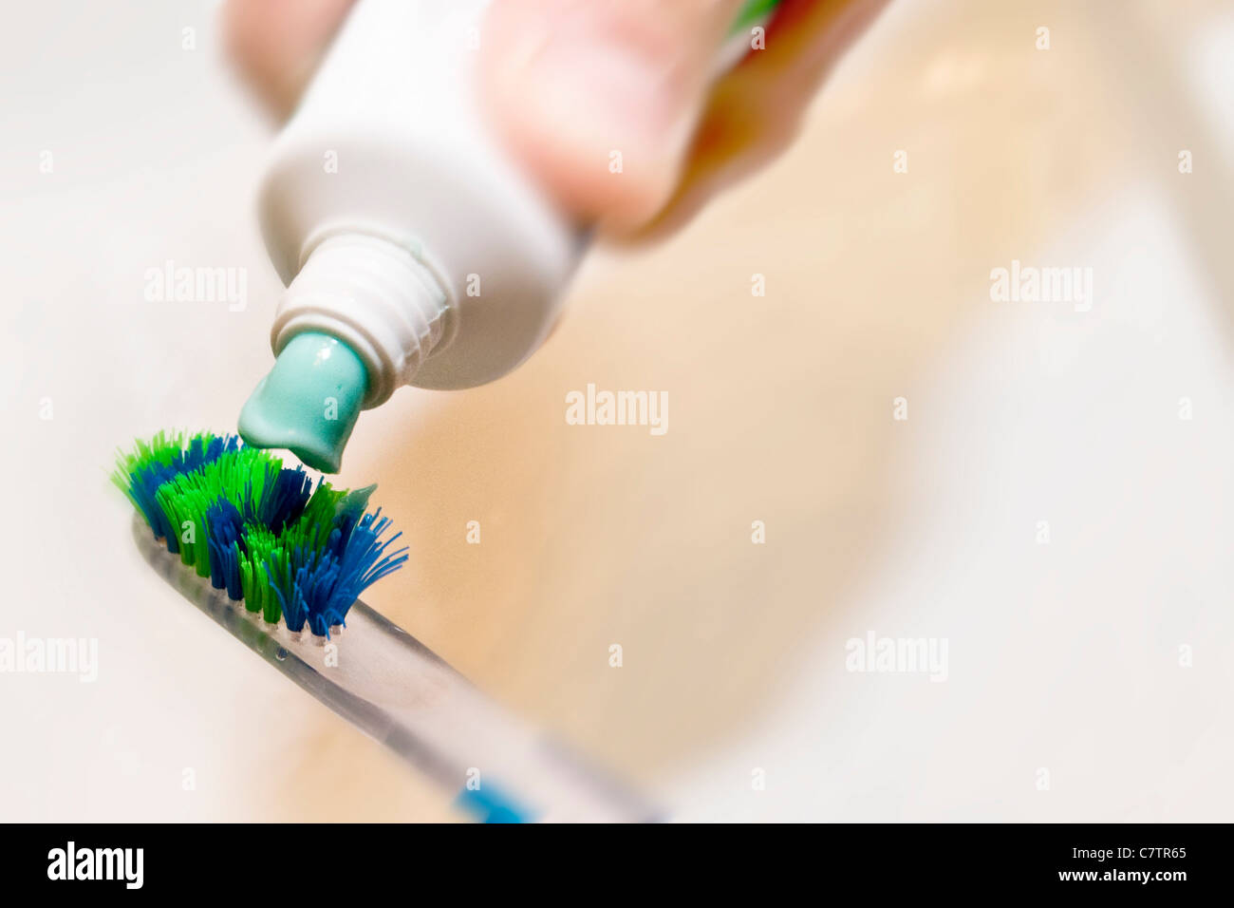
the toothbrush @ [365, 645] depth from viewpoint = 157mm
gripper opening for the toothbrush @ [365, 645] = 15mm
